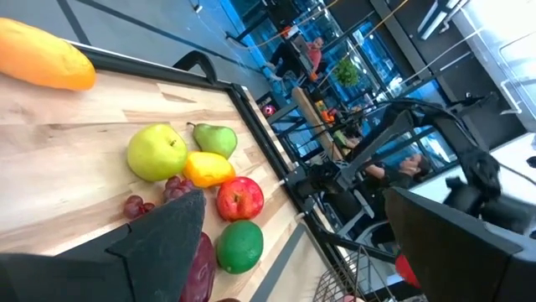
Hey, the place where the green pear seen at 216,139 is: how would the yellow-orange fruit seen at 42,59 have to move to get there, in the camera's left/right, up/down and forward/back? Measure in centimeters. 14.0 cm to the right, 7.3 cm down, 22.7 cm forward.
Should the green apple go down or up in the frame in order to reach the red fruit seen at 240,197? Down.
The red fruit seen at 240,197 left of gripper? Yep.
